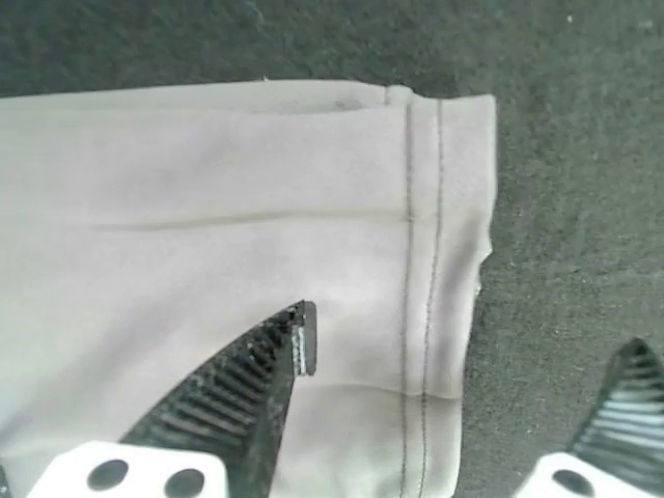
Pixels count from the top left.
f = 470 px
which farther the grey shirt seen at (209, 208) or point (571, 363): point (571, 363)
measured depth of point (652, 104): 130 millimetres
point (542, 86) depth from viewpoint: 130 millimetres
